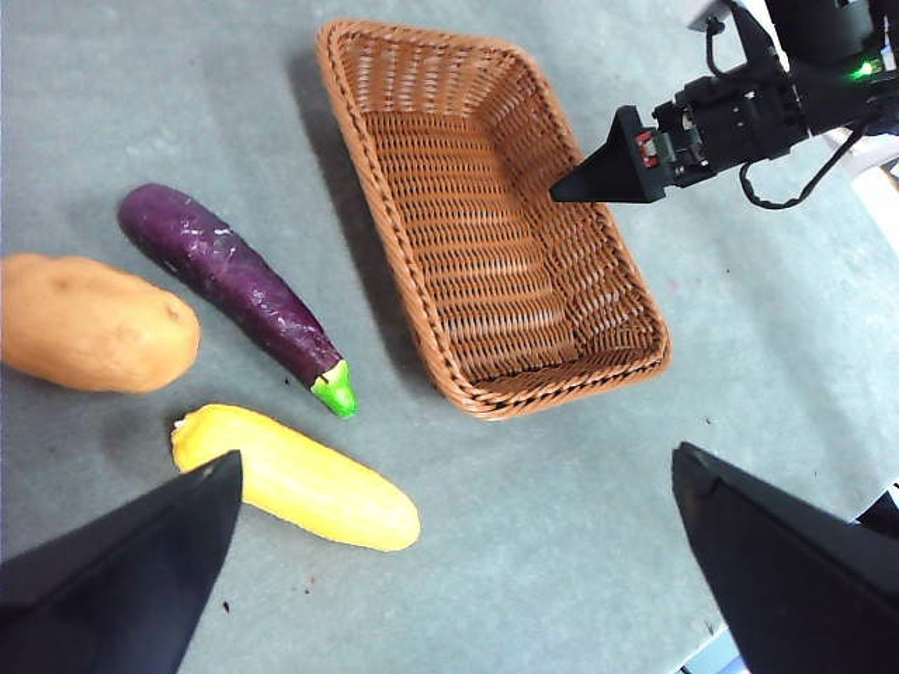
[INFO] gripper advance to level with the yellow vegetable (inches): 5.9
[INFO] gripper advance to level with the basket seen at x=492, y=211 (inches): 15.8
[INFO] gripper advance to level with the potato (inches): 6.1
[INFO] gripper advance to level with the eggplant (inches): 8.6
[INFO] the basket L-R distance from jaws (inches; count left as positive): -1.0
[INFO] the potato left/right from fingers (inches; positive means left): 6.4
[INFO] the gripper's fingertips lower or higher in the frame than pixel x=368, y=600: higher
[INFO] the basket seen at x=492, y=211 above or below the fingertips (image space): above
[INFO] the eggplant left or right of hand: left
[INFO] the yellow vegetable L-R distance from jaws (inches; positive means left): 3.1
